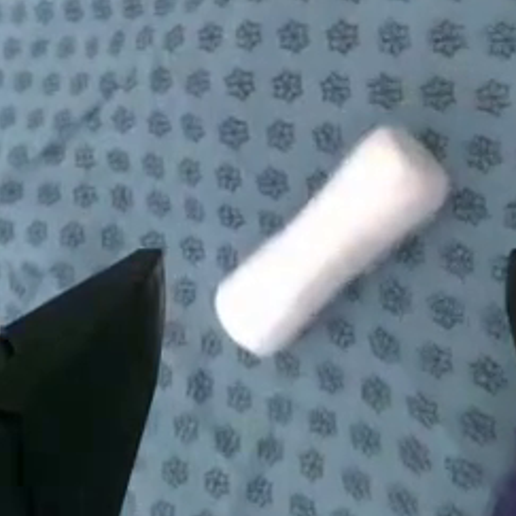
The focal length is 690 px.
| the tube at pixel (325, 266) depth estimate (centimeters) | 18.4 |
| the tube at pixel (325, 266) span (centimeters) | 7.6 |
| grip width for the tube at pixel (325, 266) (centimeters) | 2.4 |
